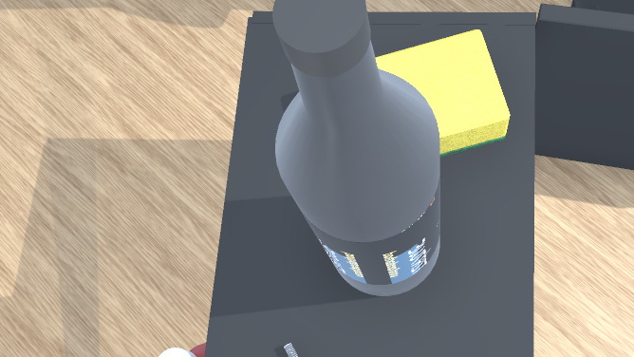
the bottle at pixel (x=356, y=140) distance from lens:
30.2 cm
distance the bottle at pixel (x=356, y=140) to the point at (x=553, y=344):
52.8 cm
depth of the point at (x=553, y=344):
74.8 cm
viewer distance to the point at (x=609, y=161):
78.2 cm
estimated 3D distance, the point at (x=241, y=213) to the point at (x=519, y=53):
23.2 cm
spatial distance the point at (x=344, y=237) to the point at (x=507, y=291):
17.9 cm
